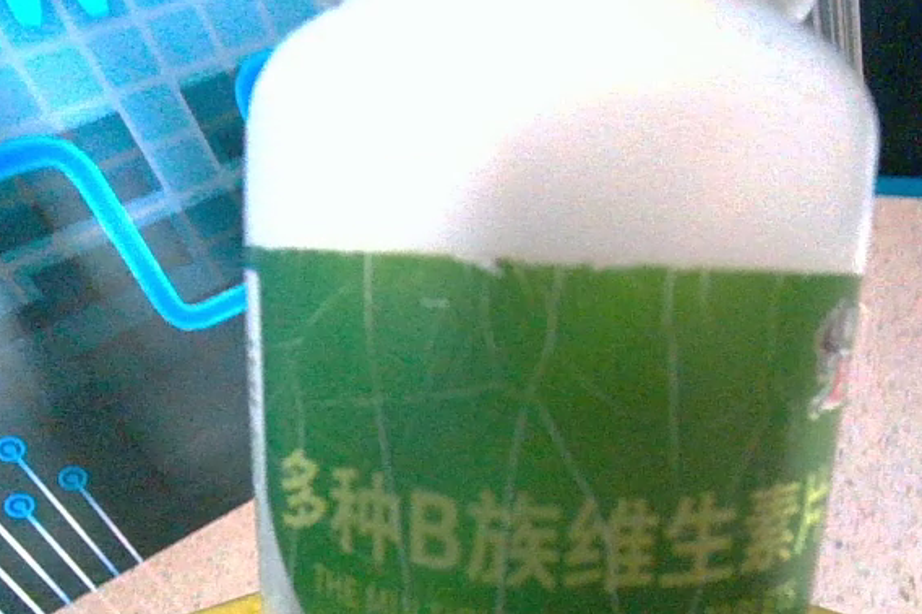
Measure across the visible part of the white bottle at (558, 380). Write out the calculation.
Real span ~ 4.8 cm
Edge pixels: (250, 380), (848, 380)
Span in pixels = 848 - 250 = 598 px
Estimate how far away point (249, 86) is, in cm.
43.7
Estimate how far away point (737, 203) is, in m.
0.04
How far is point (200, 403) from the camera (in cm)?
48.0
